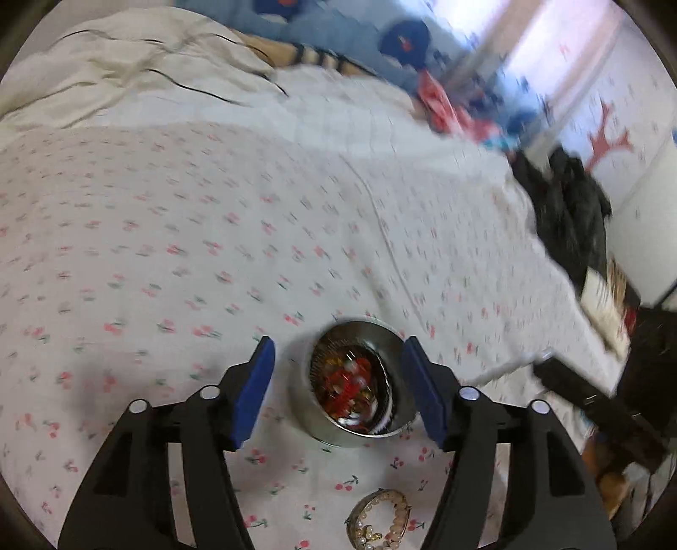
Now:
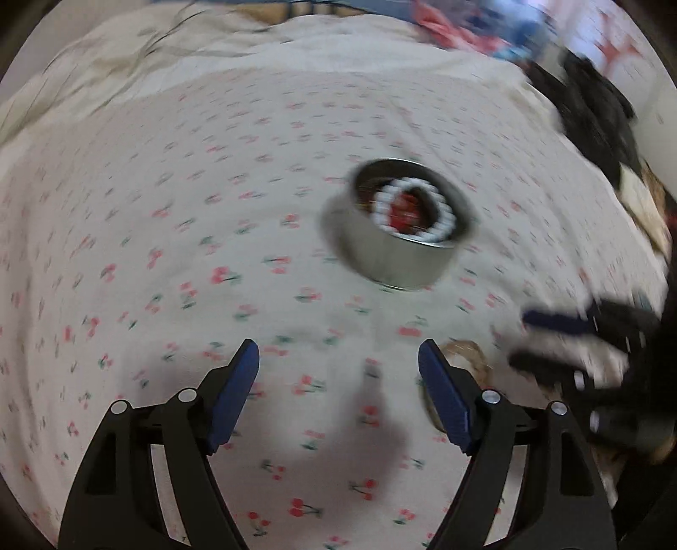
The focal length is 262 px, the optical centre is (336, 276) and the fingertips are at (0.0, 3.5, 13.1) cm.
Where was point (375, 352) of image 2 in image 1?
[311, 501]
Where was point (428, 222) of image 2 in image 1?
[375, 392]
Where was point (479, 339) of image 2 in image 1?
[405, 487]
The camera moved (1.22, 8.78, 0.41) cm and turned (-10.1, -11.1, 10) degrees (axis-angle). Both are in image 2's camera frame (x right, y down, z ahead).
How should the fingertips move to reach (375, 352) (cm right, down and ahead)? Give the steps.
Match in image 1: (311, 501)
Lens distortion: too large to triangulate
Depth ≈ 15.4 cm
Right of the camera ≈ 2.4 cm
Down from the camera ≈ 4.7 cm
Offset = (right, down, depth) - fingertips = (2.4, 4.7, 15.4) - (0.0, 3.5, 13.1) = (2.4, 1.2, 2.3) cm
If I closed now, would that point be between the fingertips? no
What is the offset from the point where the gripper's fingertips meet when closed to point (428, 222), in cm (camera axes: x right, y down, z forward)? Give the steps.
Match in image 1: (375, 392)
Lens distortion: too large to triangulate
Depth ≈ 19.5 cm
Right of the camera ≈ 7.3 cm
Down from the camera ≈ -4.2 cm
Offset = (right, down, depth) - fingertips = (7.3, -4.2, 19.5) - (0.0, 3.5, 13.1) = (7.3, -7.7, 6.4) cm
If I closed now, would that point be between the fingertips? no
